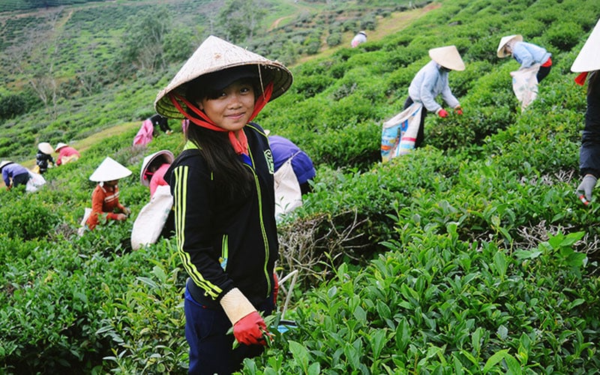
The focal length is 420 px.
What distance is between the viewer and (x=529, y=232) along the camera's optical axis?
2.22 metres

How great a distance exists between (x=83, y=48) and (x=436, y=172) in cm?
5816

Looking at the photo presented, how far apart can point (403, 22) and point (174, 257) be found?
2434 cm

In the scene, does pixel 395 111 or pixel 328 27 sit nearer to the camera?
pixel 395 111

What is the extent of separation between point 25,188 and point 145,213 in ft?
21.8

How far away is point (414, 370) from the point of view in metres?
1.37

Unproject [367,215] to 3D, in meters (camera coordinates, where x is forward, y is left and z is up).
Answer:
(3.41, -0.55, -0.23)

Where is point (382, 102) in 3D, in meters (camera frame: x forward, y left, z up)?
(9.34, -1.85, 1.90)

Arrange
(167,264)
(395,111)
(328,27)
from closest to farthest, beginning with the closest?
(167,264)
(395,111)
(328,27)

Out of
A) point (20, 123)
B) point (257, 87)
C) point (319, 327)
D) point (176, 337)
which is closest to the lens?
point (319, 327)

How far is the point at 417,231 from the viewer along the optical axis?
7.49ft

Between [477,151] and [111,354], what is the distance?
436cm

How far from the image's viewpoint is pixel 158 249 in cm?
379

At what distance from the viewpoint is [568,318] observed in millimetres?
1678

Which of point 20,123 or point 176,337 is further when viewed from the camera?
point 20,123

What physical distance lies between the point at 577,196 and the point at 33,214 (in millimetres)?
6300

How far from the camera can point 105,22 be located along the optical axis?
59.6 metres

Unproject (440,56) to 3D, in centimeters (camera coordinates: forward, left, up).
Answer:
(530, -178, 166)

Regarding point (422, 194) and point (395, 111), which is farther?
point (395, 111)

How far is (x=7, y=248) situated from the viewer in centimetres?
487

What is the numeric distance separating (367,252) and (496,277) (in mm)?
1796

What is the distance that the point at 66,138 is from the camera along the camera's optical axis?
85.6ft

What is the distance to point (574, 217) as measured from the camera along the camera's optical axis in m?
2.21
